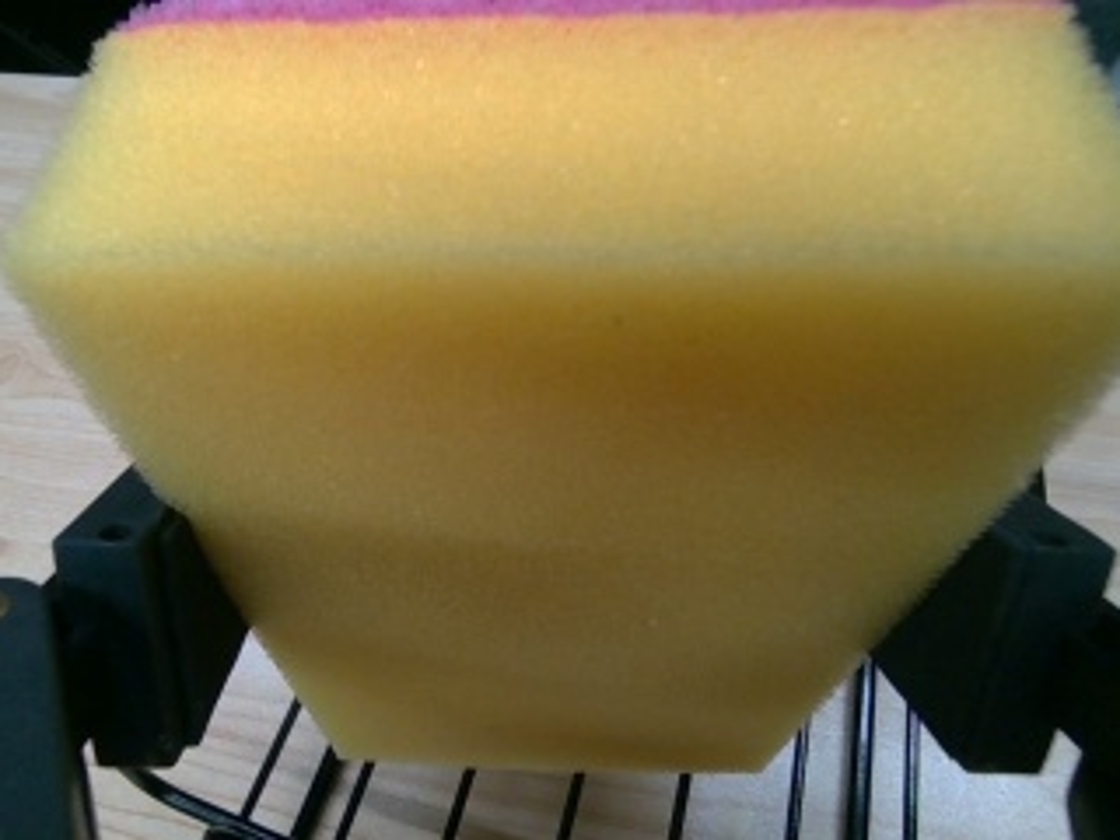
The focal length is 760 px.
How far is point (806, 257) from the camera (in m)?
0.037
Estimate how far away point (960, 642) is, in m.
0.072
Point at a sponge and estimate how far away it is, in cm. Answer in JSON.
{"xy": [589, 316], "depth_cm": 4.0}
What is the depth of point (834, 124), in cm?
4.0
